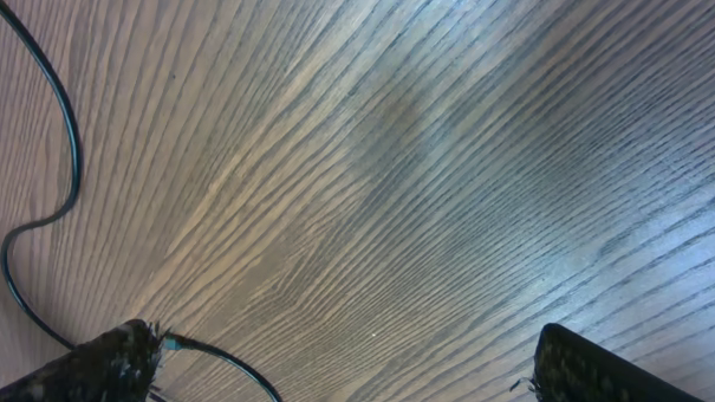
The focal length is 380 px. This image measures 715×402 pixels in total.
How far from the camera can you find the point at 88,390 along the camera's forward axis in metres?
0.069

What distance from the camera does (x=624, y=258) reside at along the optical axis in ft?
0.590

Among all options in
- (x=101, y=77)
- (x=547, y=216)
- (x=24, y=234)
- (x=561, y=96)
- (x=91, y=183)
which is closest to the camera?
(x=561, y=96)

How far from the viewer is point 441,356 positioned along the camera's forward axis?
0.241m

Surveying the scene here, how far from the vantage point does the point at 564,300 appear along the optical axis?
0.651 feet

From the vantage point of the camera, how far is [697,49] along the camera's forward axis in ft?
0.462

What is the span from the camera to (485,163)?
18.3cm

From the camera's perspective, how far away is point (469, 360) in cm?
23.5

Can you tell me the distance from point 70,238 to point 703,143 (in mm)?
417

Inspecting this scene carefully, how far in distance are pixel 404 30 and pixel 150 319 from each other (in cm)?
31.3

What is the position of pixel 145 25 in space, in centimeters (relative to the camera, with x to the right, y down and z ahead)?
(-11.8, -9.8, 20.9)

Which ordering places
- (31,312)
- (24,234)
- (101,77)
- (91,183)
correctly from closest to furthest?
(101,77) < (91,183) < (24,234) < (31,312)

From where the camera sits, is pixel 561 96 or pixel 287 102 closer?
pixel 561 96

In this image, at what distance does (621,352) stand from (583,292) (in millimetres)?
42

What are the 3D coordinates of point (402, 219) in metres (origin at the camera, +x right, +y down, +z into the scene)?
(0.024, 0.010, 0.209)

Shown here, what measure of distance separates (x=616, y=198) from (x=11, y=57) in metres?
0.370

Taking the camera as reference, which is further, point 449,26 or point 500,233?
point 500,233

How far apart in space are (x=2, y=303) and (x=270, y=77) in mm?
439

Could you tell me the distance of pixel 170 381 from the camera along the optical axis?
1.187ft

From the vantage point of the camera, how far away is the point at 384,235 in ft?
0.711

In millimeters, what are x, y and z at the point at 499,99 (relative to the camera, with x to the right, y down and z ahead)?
(62, -44, 169)

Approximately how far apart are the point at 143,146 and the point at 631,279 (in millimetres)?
288

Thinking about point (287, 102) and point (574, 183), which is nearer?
point (574, 183)
